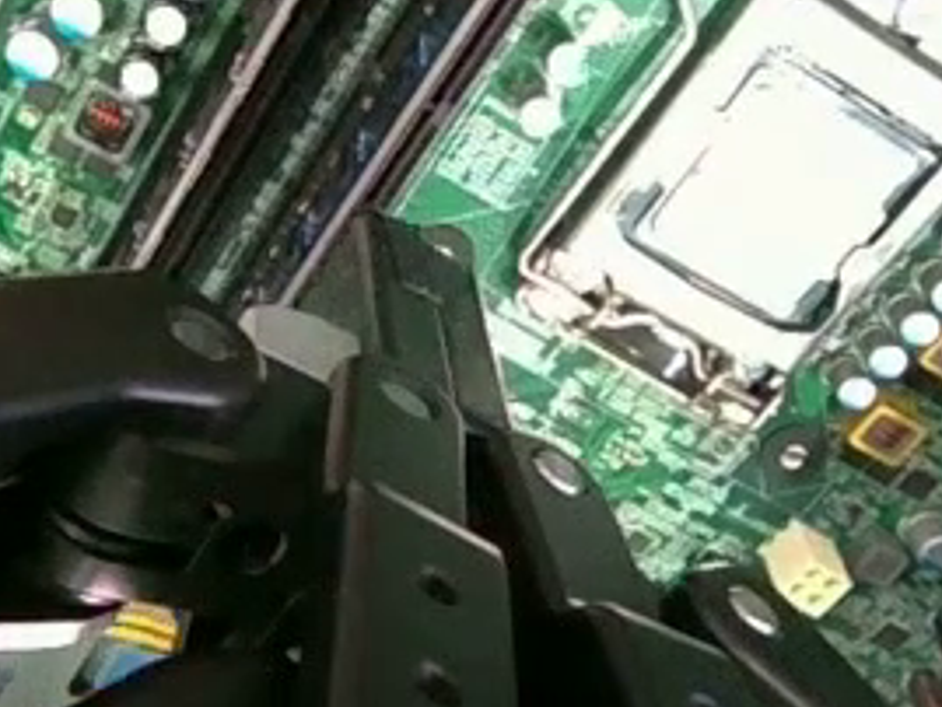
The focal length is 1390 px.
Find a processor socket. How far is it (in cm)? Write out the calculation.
Position in the image: (789, 155)
Edge pixels: (617, 358), (888, 33)
Size in the image = sqrt((888 - 617)^2 + (358 - 33)^2) = 423 px
Physical size ≈ 6.6 cm
Depth = focal length * physical size / size in the image = 1390 * 6.6 / 423 = 21.7 cm
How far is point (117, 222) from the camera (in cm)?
22.6
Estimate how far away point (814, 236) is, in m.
0.219
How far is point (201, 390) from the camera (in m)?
0.112
